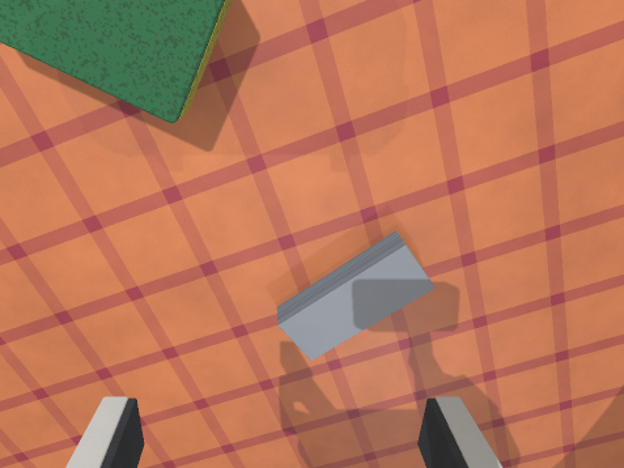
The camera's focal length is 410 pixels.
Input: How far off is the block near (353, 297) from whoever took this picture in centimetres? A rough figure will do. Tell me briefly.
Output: Depth: 28 cm.
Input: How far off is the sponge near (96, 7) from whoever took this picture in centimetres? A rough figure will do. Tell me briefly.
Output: Depth: 18 cm.
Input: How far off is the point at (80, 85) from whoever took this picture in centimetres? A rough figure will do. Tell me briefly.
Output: Depth: 23 cm.
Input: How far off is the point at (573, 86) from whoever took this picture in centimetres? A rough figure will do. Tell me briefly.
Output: Depth: 26 cm.
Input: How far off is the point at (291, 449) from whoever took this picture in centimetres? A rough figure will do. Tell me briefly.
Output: Depth: 36 cm.
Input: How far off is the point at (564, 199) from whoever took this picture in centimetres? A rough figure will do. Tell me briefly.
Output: Depth: 29 cm.
